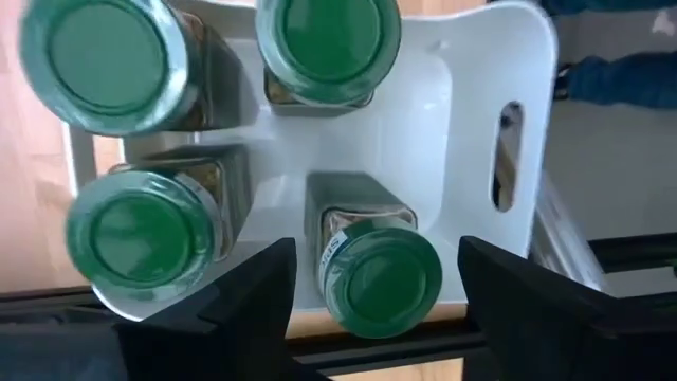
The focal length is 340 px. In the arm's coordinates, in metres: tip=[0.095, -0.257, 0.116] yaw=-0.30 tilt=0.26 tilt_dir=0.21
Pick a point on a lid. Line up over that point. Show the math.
Lid: at (384, 269)
Where the gripper would land: (370, 250)
Error right in the picture ≈ 0.004 m
Error up in the picture ≈ -0.007 m
Picture right, in the arm's axes = (cos(yaw), sin(yaw)) = (cos(-0.30), sin(-0.30)) = (0.955, -0.296)
Picture up, in the arm's axes = (-sin(yaw), cos(yaw)) = (0.296, 0.955)
Move = error right * picture right + error up * picture up = 0.004 * (0.955, -0.296) + (-0.007) * (0.296, 0.955) = (0.002, -0.008) m
Target = tip + move = (0.095, -0.257) + (0.002, -0.008) = (0.097, -0.265) m
Length of the move = sqrt(0.002^2 + (-0.008)^2) = 0.008 m
Lined up before the move (within 0.02 m)? 0.008 < 0.02, so yes
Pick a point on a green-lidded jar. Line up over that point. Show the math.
Green-lidded jar: at (142, 223)
Where the gripper would land: (370, 250)
Error right in the picture ≈ -0.071 m
Error up in the picture ≈ 0.010 m
Picture right, in the arm's axes = (cos(yaw), sin(yaw)) = (cos(-0.30), sin(-0.30)) = (0.955, -0.296)
Picture up, in the arm's axes = (-sin(yaw), cos(yaw)) = (0.296, 0.955)
Move = error right * picture right + error up * picture up = -0.071 * (0.955, -0.296) + 0.010 * (0.296, 0.955) = (-0.065, 0.031) m
Target = tip + move = (0.095, -0.257) + (-0.065, 0.031) = (0.030, -0.226) m
Length of the move = sqrt((-0.065)^2 + 0.031^2) = 0.072 m
Lined up before the move (within 0.02 m)? 0.072 >= 0.02, so no
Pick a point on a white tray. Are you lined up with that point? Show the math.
White tray: at (478, 54)
Where the gripper would land: (370, 250)
Error right in the picture ≈ 0.080 m
Error up in the picture ≈ 0.075 m
Picture right, in the arm's axes = (cos(yaw), sin(yaw)) = (cos(-0.30), sin(-0.30)) = (0.955, -0.296)
Picture up, in the arm's axes = (-sin(yaw), cos(yaw)) = (0.296, 0.955)
Move = error right * picture right + error up * picture up = 0.080 * (0.955, -0.296) + 0.075 * (0.296, 0.955) = (0.099, 0.048) m
Target = tip + move = (0.095, -0.257) + (0.099, 0.048) = (0.194, -0.209) m
Length of the move = sqrt(0.099^2 + 0.048^2) = 0.110 m
Lined up (within 0.02 m)? 0.110 >= 0.02, so no
